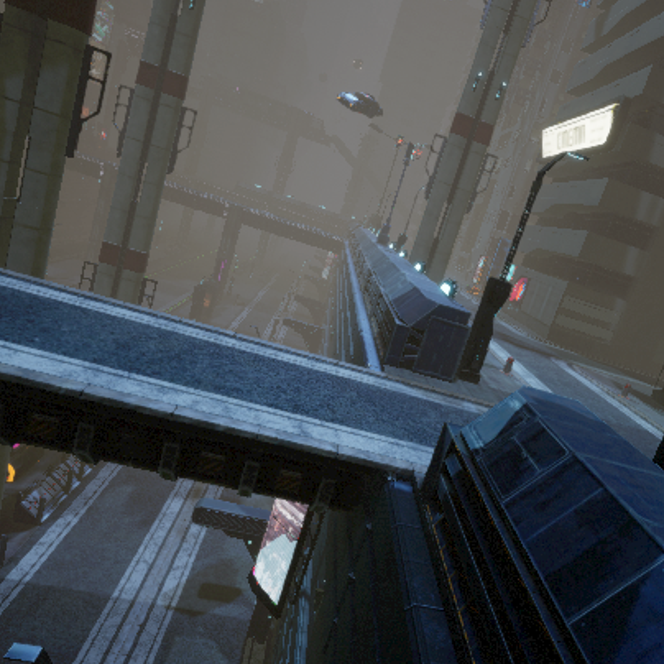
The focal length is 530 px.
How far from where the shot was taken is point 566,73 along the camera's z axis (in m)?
50.5

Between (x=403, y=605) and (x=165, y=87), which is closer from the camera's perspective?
(x=403, y=605)

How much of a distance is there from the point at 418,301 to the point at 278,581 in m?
11.5

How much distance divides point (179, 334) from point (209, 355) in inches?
46.5

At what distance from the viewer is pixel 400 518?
23.6 ft

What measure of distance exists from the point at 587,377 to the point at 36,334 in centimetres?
1967

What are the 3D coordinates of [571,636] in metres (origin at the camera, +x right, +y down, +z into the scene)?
(1.72, 2.18, 3.52)

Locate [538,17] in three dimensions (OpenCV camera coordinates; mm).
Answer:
(21011, -31797, 50710)

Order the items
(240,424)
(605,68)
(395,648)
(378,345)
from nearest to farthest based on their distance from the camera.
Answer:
(395,648) < (240,424) < (378,345) < (605,68)

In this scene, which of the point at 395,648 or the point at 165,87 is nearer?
the point at 395,648

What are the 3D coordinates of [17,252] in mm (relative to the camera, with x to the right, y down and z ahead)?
(-9804, -2540, 18529)

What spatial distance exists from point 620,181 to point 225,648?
2954cm

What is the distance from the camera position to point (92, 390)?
8159 mm

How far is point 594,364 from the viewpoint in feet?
84.2

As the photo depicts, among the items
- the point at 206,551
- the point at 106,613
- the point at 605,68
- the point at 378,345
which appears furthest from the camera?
the point at 605,68

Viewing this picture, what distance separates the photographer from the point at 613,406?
17.1 meters

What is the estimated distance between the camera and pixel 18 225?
722 inches

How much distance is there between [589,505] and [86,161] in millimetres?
66407

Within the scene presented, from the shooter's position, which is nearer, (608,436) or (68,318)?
(608,436)

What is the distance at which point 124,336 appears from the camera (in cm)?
1074

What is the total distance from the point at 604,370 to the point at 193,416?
22.6 m

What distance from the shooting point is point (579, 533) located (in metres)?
4.18

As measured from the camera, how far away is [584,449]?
5.20 m
